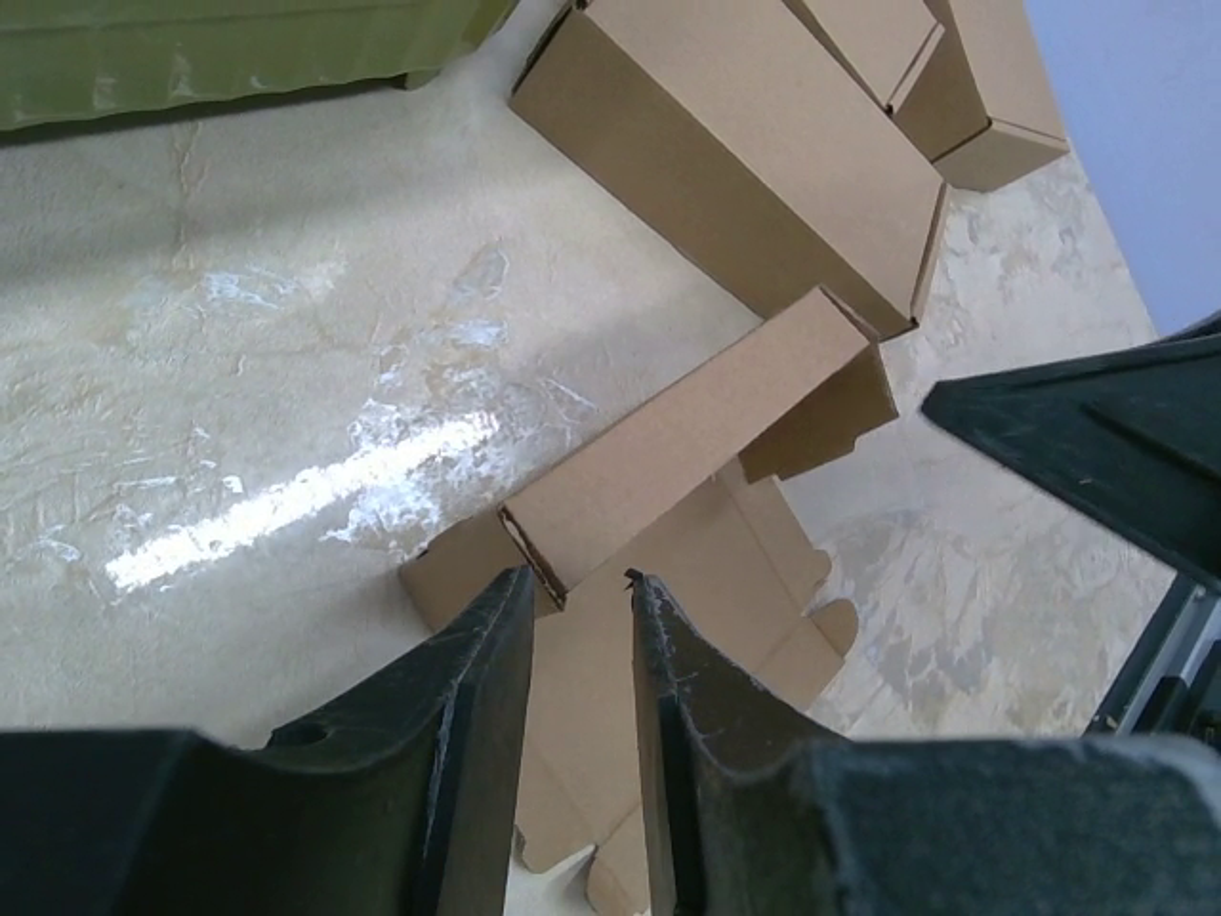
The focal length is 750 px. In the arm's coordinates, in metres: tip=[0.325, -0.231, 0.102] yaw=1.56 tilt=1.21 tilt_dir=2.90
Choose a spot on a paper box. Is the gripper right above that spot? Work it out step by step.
Paper box: at (884, 39)
Where the gripper would land: (569, 590)
Error right in the picture ≈ 0.175 m
Error up in the picture ≈ 0.271 m
Picture right, in the arm's axes = (cos(yaw), sin(yaw)) = (cos(1.56), sin(1.56)) = (0.011, 1.000)
Picture up, in the arm's axes = (-sin(yaw), cos(yaw)) = (-1.000, 0.011)
Move = error right · picture right + error up · picture up = 0.175 · (0.011, 1.000) + 0.271 · (-1.000, 0.011) = (-0.269, 0.178) m
Goal = tip + move = (0.325, -0.231) + (-0.269, 0.178) = (0.056, -0.053) m
Length of the move = √((-0.269)² + 0.178²) = 0.323 m
Lined up (within 0.02 m)? 0.323 ≥ 0.02, so no
